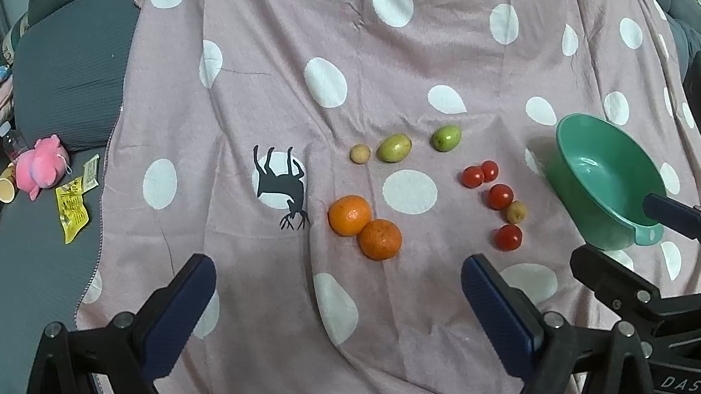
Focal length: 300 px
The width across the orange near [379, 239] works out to 1.7 in.
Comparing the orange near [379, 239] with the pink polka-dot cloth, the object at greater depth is the pink polka-dot cloth.
